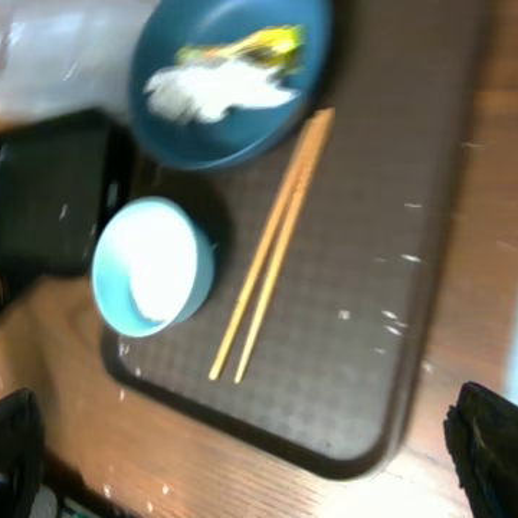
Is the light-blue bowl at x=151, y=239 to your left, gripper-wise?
Yes.
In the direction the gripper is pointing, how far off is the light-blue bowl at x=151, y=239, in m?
That'd be 0.347 m.
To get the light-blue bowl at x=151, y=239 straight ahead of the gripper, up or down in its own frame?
You'd move down.
